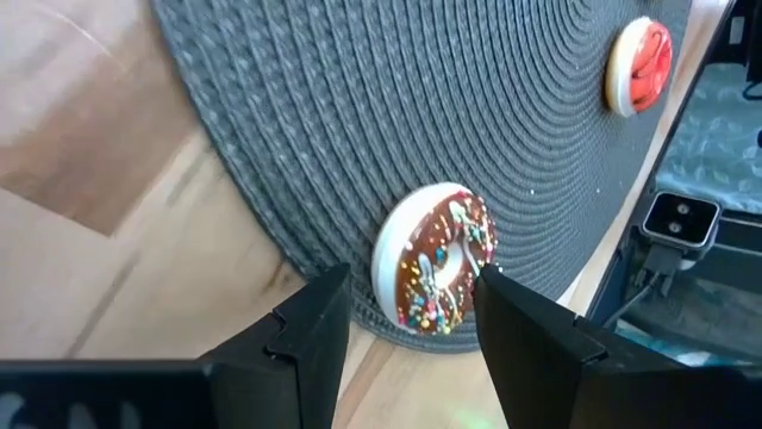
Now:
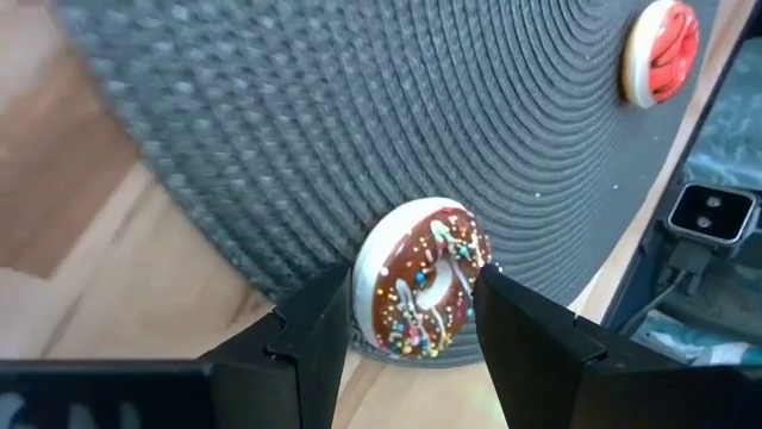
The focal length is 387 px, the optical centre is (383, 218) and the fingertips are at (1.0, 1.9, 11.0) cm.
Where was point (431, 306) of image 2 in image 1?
[444, 285]
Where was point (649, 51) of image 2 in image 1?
[630, 64]
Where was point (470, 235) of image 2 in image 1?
[482, 219]
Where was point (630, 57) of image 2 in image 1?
[613, 69]
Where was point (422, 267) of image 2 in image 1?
[441, 244]
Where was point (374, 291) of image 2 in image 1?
[398, 265]
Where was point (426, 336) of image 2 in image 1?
[442, 312]
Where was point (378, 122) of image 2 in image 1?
[400, 111]
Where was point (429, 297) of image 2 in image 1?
[443, 276]
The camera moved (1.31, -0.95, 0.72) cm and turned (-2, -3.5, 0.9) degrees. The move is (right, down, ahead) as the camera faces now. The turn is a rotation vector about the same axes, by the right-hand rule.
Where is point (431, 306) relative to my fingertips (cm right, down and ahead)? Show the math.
Same point in image 1: (444, 285)
Lens distortion: small
Without the rotation = (444, 285) rotated by (2, 3.5, -0.9) degrees = (469, 271)
Parallax in x = 469 - 431 = 38 px
Pixels from centre = 469 - 383 = 86 px
Depth = (focal length × move right - pixels from centre × move ahead) / parallax = (387 × 1.31 - 86 × 0.72) / 38 = (506.97 - 61.92) / 38 = 445.05 / 38 = 11.7 cm
Right of the camera = (x - centre x) × depth / focal length = (431 - 383) × 11.7 / 387 = 1.5 cm
Down from the camera = (y - centre y) × depth / focal length = (306 - 218) × 11.7 / 387 = 2.7 cm
From the fingertips = (right, down, depth) - fingertips = (1.5, 2.7, 11.7) - (1.0, 1.9, 11.0) = (0.5, 0.8, 0.7) cm
Between the fingers? yes
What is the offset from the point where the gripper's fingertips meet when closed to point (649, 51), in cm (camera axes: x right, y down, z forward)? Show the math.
Same point in image 1: (630, 64)
Lens distortion: small
Without the rotation = (630, 64) rotated by (2, 3.5, -0.9) degrees = (666, 37)
Parallax in x = 666 - 649 = 17 px
Pixels from centre = 666 - 383 = 283 px
Depth = (focal length × move right - pixels from centre × move ahead) / parallax = (387 × 1.31 - 283 × 0.72) / 17 = (506.97 - 203.76) / 17 = 303.21 / 17 = 17.8 cm
Right of the camera ≈ 12.4 cm
Down from the camera ≈ -7.8 cm
From the fingertips = (right, down, depth) - fingertips = (12.4, -7.8, 17.8) - (1.0, 1.9, 11.0) = (11.4, -9.7, 6.8) cm
Between the fingers? no
